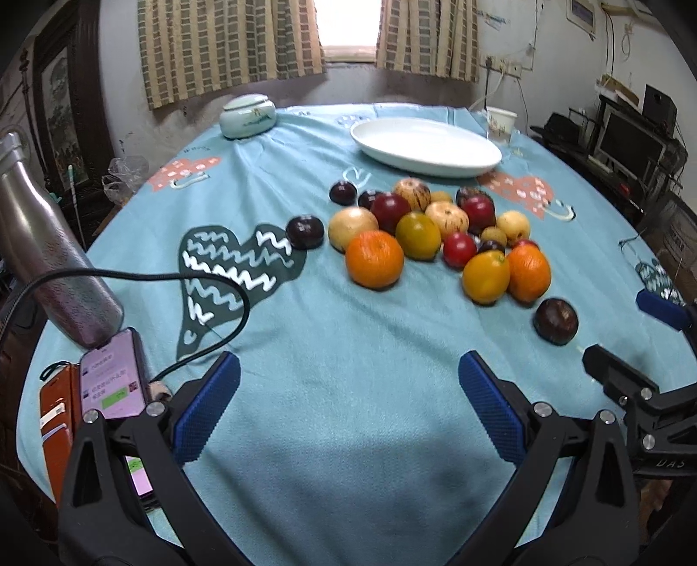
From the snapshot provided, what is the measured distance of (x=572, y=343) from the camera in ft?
0.52

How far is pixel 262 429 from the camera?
133 millimetres

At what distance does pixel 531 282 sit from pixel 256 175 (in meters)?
0.36

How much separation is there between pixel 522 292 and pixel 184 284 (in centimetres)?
28.9

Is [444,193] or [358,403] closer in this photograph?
[358,403]

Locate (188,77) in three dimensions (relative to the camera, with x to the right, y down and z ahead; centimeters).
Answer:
(-70.6, -87.7, 77.8)

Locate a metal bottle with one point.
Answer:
(48,257)

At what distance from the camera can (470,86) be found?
95.4 cm

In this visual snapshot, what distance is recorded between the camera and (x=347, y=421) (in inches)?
5.44

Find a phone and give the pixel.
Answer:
[111, 377]

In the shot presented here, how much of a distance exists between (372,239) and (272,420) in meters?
0.14

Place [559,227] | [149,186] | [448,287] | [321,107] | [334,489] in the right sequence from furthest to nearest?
[321,107]
[149,186]
[559,227]
[448,287]
[334,489]

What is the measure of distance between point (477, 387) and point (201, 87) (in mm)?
1379

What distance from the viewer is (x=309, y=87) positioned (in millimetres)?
983

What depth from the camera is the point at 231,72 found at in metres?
0.79

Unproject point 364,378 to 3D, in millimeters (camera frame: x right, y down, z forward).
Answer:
(10, 63, 157)

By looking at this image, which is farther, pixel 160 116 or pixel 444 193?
pixel 160 116

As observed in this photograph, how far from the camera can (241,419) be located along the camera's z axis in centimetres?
13.7

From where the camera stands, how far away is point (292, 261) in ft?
0.75
